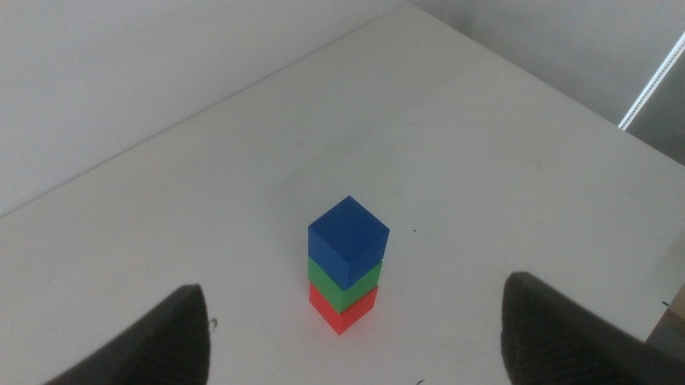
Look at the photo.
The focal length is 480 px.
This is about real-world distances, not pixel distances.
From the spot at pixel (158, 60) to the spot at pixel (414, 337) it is 44 centimetres.
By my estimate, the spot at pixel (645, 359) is 8 centimetres from the camera.
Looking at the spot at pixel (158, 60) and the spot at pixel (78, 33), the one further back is the spot at pixel (158, 60).
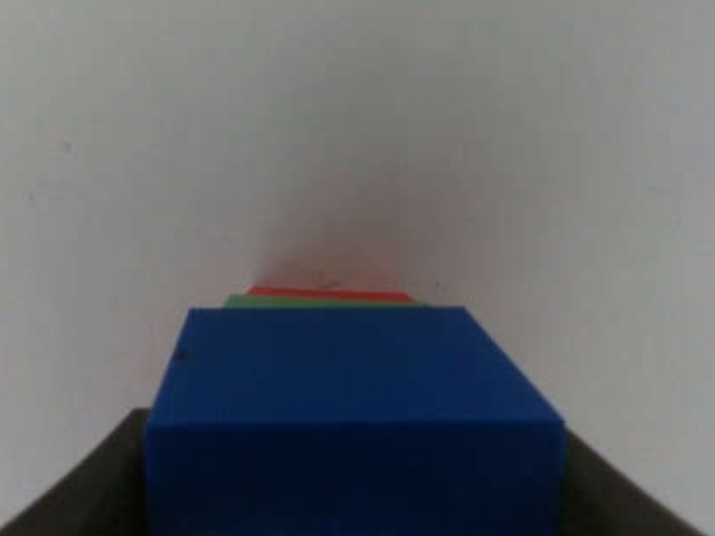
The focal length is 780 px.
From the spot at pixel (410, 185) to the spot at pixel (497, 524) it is 15 centimetres.
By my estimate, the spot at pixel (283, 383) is 11 centimetres from the camera.
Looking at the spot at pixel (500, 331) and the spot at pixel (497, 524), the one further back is the spot at pixel (500, 331).
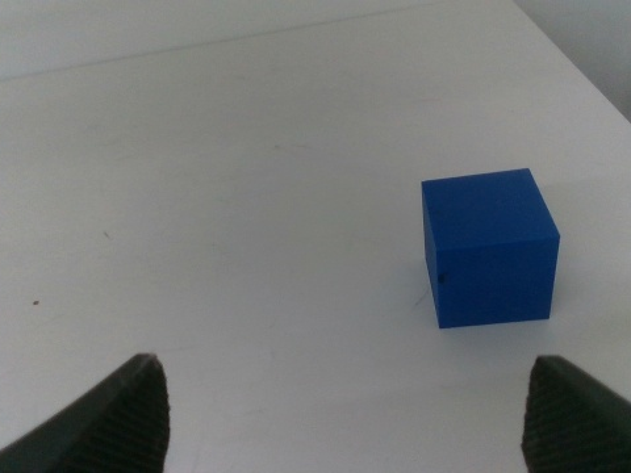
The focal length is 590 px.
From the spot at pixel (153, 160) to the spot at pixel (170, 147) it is 2 centimetres.
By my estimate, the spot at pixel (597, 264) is 29 centimetres from the camera.
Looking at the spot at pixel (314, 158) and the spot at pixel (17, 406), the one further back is the spot at pixel (314, 158).
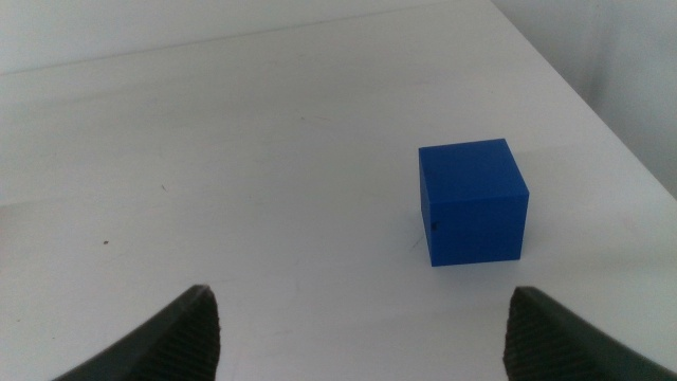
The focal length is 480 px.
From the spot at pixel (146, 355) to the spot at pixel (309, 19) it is 58 centimetres.
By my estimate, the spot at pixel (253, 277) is 30 centimetres from the camera.
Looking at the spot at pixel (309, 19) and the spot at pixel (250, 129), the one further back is the spot at pixel (309, 19).
